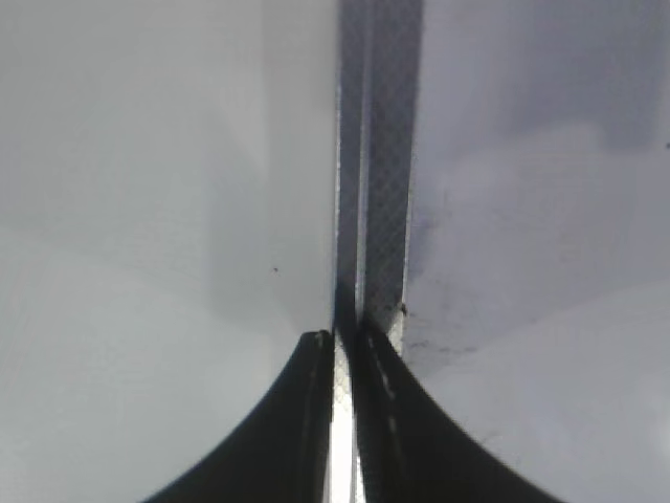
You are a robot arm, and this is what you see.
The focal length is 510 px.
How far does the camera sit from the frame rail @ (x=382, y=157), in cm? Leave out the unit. 12.4
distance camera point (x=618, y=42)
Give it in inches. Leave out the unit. 4.6
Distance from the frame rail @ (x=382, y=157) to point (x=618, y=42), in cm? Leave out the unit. 5.7
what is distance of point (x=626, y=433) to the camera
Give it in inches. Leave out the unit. 5.9
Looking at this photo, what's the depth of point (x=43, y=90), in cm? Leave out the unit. 11.9
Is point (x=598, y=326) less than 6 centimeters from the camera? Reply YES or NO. NO
